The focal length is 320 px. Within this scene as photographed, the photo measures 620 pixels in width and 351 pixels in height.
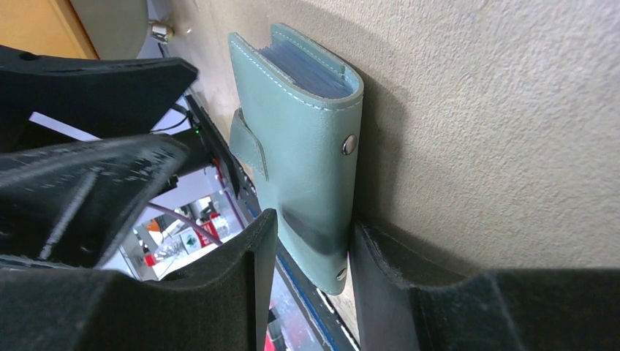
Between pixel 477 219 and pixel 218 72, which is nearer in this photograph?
pixel 477 219

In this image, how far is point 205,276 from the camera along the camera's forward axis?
0.071 m

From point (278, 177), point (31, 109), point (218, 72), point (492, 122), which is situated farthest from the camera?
point (218, 72)

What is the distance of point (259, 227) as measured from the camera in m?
0.114

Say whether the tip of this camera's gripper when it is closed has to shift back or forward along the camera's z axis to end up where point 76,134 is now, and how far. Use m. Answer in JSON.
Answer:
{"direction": "forward", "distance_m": 0.038}

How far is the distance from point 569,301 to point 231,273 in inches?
2.44

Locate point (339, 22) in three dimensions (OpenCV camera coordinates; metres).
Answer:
(0.008, -0.051, 0.102)

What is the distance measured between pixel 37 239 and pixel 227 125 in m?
0.239

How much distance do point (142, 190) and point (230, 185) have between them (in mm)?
301

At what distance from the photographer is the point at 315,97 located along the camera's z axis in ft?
0.301

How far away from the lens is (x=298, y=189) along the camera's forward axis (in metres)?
0.126

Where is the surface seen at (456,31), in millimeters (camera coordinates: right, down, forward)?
(30, -32, 67)

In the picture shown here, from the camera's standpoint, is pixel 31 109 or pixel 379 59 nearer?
pixel 379 59

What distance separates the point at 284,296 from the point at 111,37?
1.286ft

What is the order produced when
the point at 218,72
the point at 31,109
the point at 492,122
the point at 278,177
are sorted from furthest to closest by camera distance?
the point at 218,72 > the point at 31,109 > the point at 278,177 > the point at 492,122

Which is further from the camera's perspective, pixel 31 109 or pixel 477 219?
pixel 31 109

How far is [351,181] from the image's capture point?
0.374 ft

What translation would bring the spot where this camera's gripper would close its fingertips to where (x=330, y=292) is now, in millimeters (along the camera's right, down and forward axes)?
(8, 39, 5)

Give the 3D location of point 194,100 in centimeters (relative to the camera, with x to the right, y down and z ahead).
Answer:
(-19.2, -12.8, 50.2)

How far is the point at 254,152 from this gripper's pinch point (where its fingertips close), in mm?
41

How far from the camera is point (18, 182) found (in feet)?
0.394

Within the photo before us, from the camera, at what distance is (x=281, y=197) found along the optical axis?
0.149 m

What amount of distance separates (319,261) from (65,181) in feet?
0.358

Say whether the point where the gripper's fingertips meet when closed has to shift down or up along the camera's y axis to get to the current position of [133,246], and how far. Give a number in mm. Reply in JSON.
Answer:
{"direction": "down", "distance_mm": 245}

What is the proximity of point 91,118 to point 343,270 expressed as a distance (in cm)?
15.8

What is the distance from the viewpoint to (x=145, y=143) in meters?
0.123

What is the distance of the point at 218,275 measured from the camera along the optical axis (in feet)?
0.235
